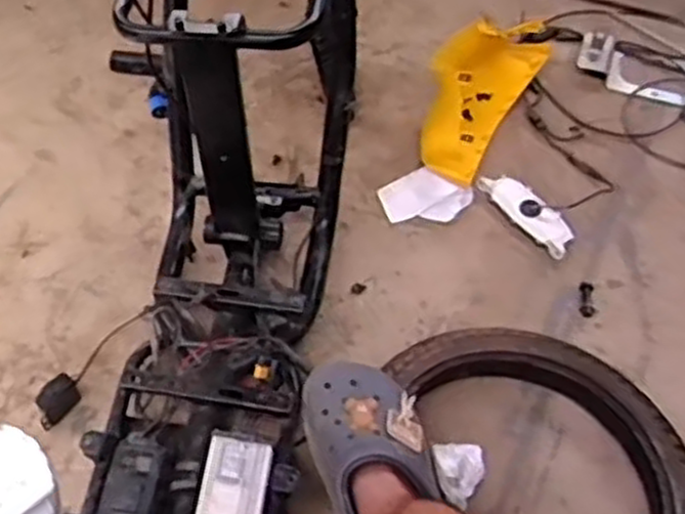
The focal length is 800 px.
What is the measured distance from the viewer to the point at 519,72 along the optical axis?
51.88 inches

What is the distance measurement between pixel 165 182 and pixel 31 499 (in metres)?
0.87

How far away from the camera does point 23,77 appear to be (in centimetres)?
127.4

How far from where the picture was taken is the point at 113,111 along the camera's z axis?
1.24 metres

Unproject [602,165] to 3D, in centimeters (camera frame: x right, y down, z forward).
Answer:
(37.6, -13.7, 123.9)

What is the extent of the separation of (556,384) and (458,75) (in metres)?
0.44

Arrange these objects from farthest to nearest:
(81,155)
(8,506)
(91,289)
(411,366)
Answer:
(81,155) > (91,289) > (411,366) > (8,506)

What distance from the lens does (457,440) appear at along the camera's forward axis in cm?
96.7

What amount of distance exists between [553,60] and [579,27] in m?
0.10

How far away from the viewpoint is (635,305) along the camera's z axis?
1.10 meters

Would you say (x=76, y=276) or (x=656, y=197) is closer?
(x=76, y=276)

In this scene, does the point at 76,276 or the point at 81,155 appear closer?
the point at 76,276

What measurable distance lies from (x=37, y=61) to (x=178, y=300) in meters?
0.60

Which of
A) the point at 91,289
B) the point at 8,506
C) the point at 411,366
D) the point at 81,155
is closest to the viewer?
the point at 8,506

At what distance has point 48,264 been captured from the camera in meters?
1.08

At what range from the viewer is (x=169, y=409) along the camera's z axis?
3.054 feet

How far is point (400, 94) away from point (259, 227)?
17.37 inches

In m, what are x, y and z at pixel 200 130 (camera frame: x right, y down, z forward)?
(-0.156, -0.138, 0.852)

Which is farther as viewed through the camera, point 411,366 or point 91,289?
point 91,289

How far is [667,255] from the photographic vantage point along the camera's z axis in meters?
1.15

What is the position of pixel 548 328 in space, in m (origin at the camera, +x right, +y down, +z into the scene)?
(0.260, 0.090, 1.092)

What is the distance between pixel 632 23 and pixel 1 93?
42.86 inches

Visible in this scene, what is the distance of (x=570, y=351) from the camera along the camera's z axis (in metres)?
0.99
